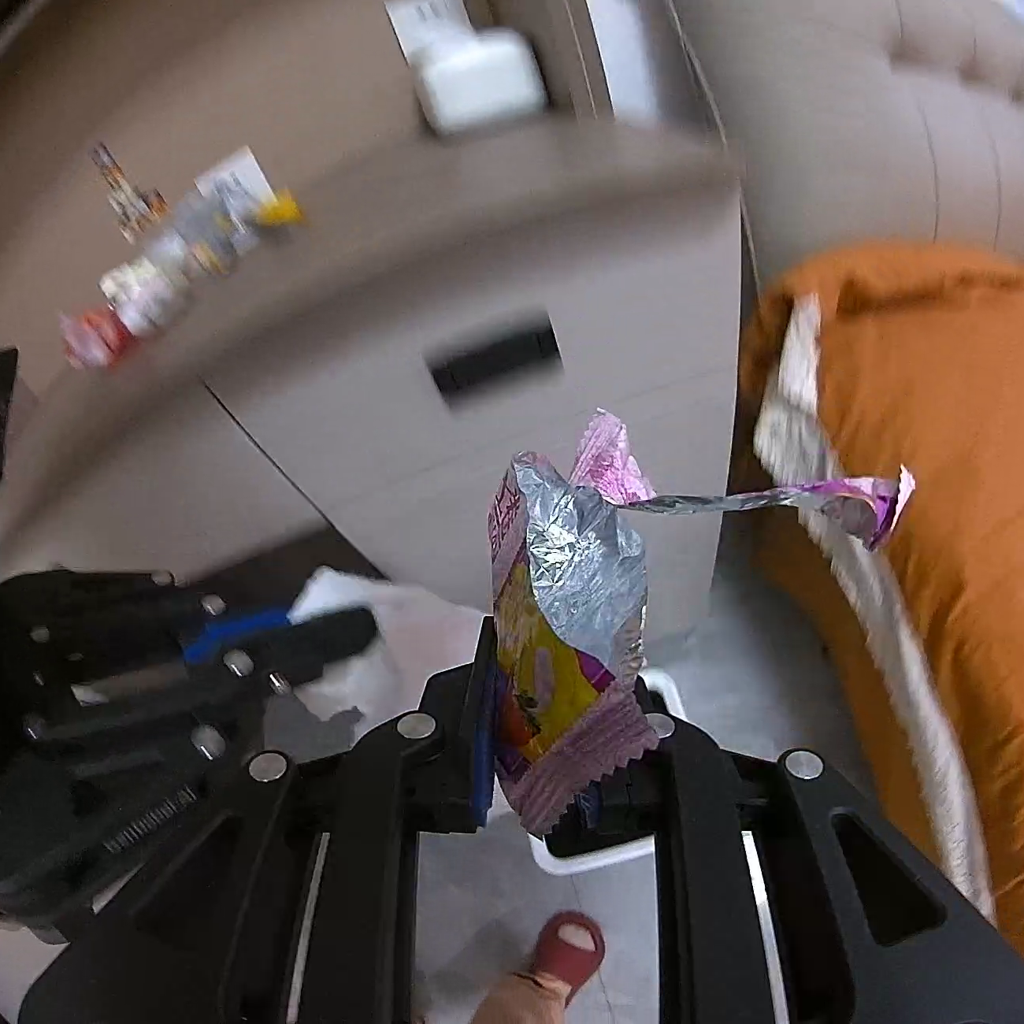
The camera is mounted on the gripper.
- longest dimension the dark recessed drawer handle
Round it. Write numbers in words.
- Seven centimetres
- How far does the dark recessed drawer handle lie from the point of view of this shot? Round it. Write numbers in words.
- Twenty-four centimetres
